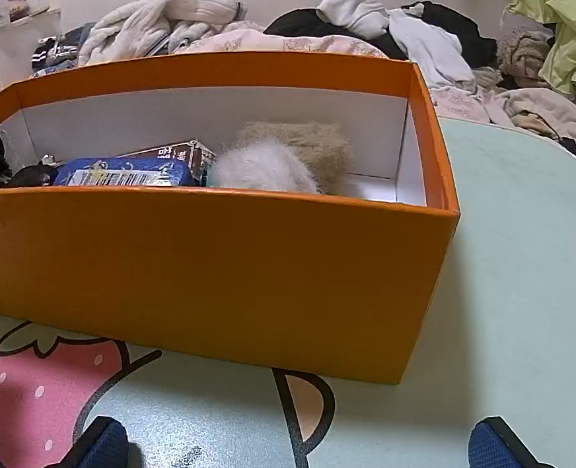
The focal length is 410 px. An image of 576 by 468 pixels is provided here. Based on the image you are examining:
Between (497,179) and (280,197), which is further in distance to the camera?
(497,179)

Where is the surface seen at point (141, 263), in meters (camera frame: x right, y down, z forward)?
(-0.039, 0.007, 0.103)

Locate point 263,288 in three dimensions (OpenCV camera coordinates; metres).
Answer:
(-0.006, 0.014, 0.101)

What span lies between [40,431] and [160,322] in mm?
58

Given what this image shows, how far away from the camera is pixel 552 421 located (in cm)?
10.3

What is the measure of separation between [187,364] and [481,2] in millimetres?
1452

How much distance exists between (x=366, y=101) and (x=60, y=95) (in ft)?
0.561

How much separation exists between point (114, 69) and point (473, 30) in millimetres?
1122

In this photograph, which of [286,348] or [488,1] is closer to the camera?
[286,348]

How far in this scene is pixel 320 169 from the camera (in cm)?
17.4

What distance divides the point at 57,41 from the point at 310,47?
1217 millimetres

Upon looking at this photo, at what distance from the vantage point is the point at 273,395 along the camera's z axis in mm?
118

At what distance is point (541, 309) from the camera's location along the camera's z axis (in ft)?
0.465

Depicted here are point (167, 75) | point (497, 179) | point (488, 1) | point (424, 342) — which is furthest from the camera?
point (488, 1)

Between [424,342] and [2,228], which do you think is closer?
[2,228]

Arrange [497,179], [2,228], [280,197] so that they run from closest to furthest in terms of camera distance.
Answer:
[280,197] < [2,228] < [497,179]

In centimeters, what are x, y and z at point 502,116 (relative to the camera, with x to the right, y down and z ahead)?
(46.0, -27.6, 78.0)

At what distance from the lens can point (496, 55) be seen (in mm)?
1036

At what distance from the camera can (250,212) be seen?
0.086m

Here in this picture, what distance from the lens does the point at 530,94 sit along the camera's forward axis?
777mm

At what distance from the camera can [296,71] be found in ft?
0.590

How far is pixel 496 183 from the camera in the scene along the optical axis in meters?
0.218
